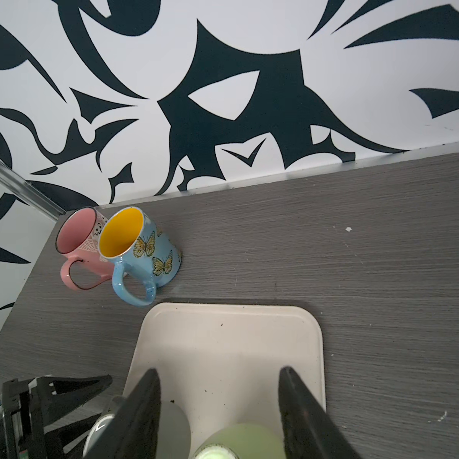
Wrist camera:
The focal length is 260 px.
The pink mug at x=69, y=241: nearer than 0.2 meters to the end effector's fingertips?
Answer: Nope.
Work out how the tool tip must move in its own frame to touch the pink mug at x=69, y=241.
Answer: Left by 26.7 centimeters; down by 12.4 centimeters; forward by 32.4 centimeters.
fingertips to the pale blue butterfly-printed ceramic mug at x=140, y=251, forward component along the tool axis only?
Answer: 25.9 centimeters.
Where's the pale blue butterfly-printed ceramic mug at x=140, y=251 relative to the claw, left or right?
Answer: Left.
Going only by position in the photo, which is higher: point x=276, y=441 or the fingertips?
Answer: The fingertips.
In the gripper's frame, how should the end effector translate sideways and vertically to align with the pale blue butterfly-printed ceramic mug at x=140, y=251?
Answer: Left by 12.2 centimeters; down by 10.2 centimeters.
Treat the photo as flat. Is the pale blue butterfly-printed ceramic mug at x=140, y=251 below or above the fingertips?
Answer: Above.
